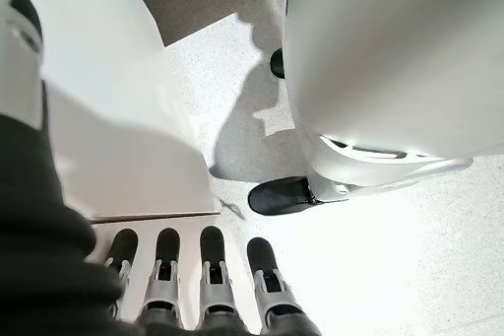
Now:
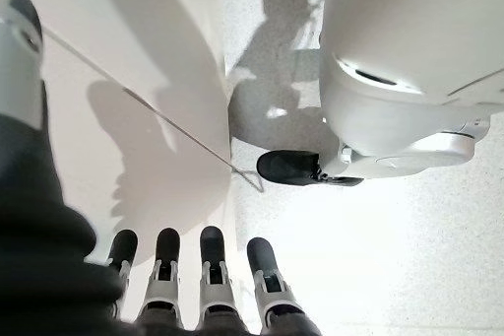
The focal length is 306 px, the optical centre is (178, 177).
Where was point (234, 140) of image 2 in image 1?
[219, 180]
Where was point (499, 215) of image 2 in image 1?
[497, 189]
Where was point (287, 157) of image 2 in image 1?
[276, 187]
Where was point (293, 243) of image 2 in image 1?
[311, 273]
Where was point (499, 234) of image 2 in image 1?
out of view
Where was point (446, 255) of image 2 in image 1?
[462, 244]
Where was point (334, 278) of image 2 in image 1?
[363, 299]
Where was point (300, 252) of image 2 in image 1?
[321, 281]
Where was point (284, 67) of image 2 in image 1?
[245, 101]
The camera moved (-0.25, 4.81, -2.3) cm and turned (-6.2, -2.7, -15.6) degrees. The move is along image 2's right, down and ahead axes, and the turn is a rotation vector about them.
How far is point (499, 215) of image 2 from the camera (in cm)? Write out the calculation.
Match in image 1: (497, 189)
Lens distortion: too large to triangulate
Estimated depth ≈ 54.2 cm
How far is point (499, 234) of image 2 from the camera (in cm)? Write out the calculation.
Match in image 1: out of view, so can't triangulate
Estimated depth ≈ 54.0 cm
